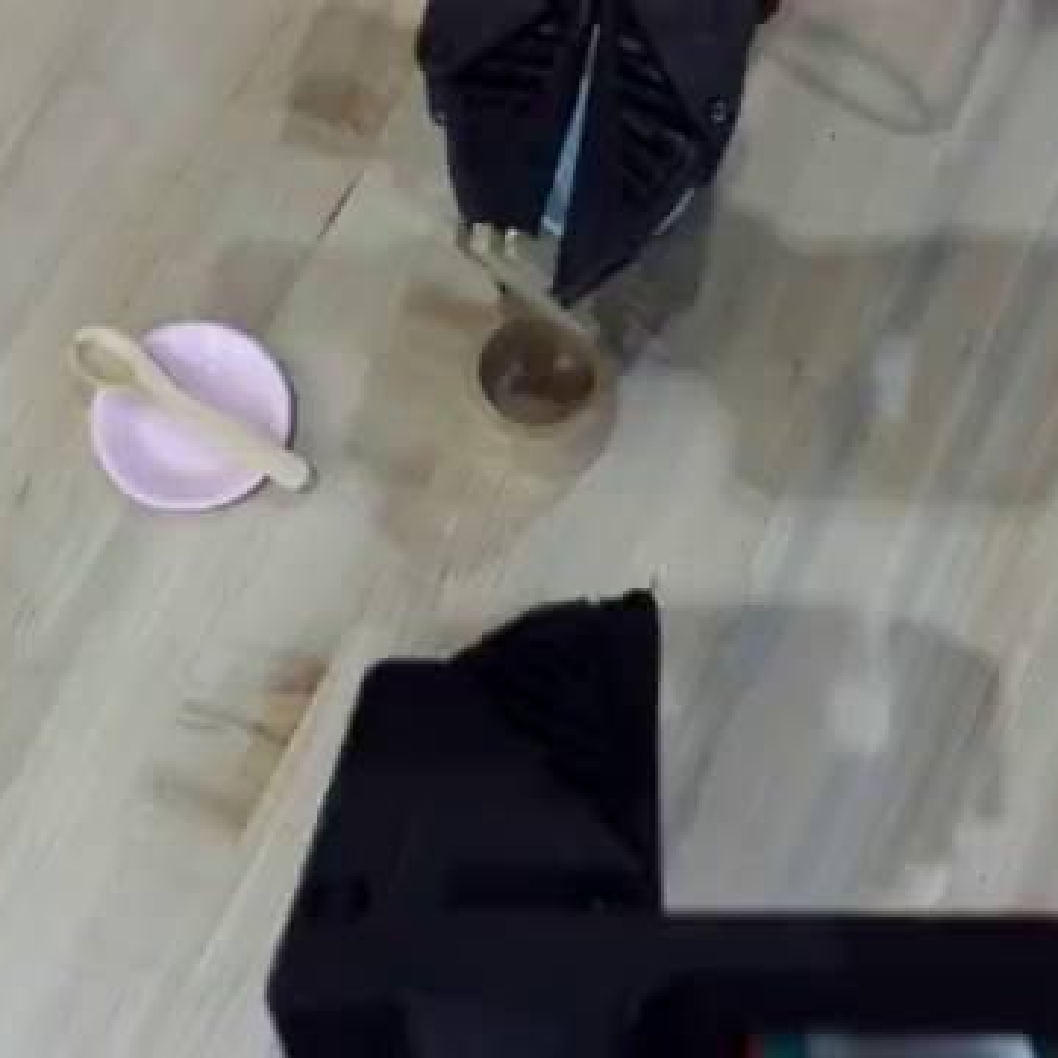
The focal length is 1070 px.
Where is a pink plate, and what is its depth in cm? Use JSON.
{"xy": [163, 465], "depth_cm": 43.7}
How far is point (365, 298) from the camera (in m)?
0.458
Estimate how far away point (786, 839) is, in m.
0.429
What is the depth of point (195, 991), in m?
0.409
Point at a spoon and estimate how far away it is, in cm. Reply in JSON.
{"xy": [113, 362], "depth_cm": 43.6}
